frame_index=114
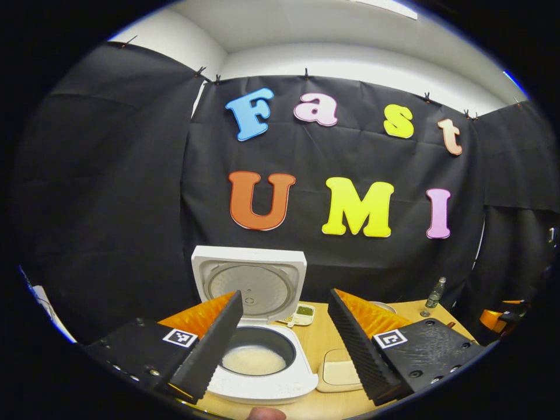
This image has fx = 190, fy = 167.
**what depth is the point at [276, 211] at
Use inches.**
33.4

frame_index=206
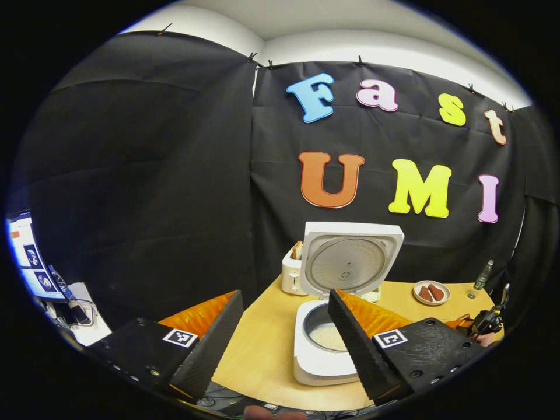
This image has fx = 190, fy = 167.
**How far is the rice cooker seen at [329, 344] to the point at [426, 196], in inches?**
32.3

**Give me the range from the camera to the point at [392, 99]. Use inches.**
25.6

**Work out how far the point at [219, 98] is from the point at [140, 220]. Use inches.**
26.9

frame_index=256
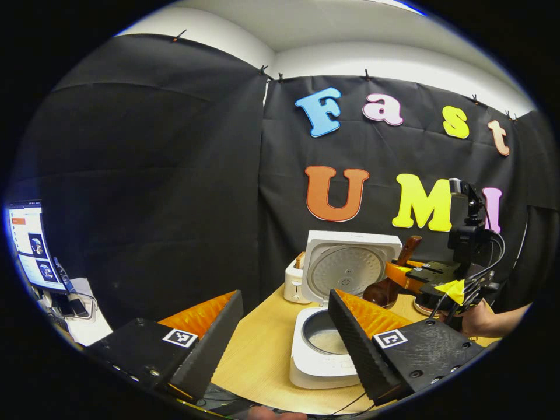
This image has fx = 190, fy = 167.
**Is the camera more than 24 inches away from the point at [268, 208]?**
Yep

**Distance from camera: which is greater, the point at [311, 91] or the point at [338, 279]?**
point at [311, 91]

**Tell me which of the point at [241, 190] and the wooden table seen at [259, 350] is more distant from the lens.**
point at [241, 190]

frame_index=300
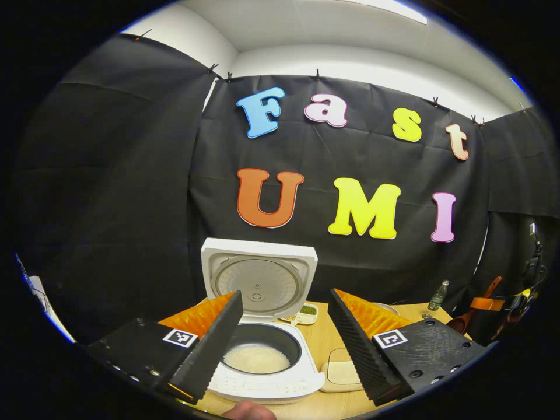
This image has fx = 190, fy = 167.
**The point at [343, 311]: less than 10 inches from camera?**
Yep

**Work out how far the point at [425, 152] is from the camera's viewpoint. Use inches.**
27.0

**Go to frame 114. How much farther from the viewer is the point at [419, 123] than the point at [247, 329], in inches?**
12.3

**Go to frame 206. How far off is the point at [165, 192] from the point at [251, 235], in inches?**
20.9

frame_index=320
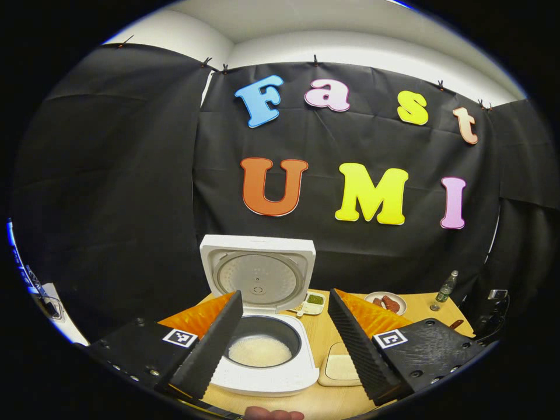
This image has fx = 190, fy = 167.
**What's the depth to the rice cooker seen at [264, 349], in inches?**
13.8

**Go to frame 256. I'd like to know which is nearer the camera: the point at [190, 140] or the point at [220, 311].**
point at [220, 311]

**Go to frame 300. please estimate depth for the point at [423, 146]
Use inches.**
27.1

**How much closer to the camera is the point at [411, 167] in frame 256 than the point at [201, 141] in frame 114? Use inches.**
5.1

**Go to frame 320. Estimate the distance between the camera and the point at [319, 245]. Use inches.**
33.0

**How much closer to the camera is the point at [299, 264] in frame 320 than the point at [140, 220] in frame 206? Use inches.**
7.8

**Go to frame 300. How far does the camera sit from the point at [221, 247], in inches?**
12.8

